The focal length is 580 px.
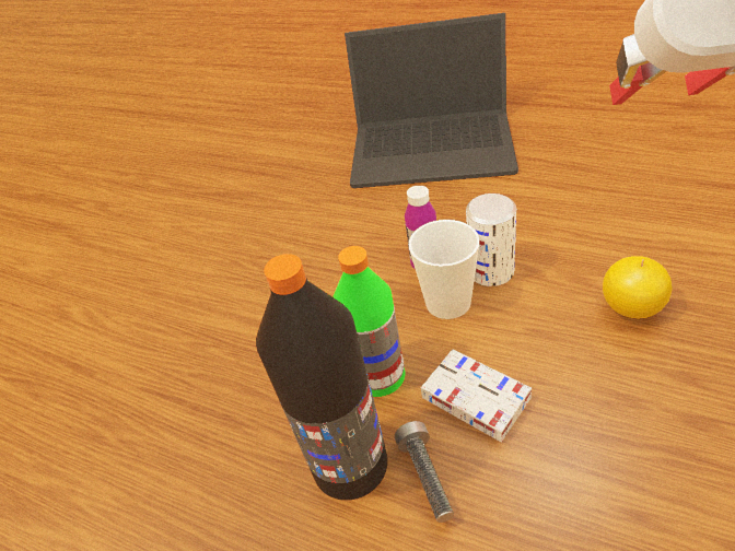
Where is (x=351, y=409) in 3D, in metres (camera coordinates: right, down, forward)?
(-0.015, 0.123, 0.531)

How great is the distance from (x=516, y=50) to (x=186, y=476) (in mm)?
1177

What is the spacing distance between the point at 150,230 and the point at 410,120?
55.0 centimetres

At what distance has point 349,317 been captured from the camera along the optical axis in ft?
1.649

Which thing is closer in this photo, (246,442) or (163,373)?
(246,442)

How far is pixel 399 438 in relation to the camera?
643 mm

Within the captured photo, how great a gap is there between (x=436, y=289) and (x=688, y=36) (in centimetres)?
44.2

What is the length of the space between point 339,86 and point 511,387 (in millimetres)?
932

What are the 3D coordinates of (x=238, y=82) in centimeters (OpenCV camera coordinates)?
(-32.7, -49.1, 147.4)

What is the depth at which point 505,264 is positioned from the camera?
801 mm

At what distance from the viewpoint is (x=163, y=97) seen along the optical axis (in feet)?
4.837

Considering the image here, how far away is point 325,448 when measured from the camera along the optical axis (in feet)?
1.831

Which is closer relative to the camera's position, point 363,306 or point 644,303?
point 363,306

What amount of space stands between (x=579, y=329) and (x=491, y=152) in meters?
0.426

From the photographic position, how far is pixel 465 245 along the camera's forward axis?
0.780 m

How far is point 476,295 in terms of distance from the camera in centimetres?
82.3

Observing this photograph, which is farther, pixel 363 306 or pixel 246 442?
pixel 246 442

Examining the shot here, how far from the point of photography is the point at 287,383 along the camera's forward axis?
490 mm

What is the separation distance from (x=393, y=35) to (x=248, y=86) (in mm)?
491

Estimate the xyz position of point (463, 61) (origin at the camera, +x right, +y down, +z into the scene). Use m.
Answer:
(0.183, -0.410, 1.108)

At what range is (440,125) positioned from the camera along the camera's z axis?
1.153 m

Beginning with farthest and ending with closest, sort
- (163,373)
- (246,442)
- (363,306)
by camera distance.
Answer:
(163,373) → (246,442) → (363,306)

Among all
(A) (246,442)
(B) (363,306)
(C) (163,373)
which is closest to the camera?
(B) (363,306)
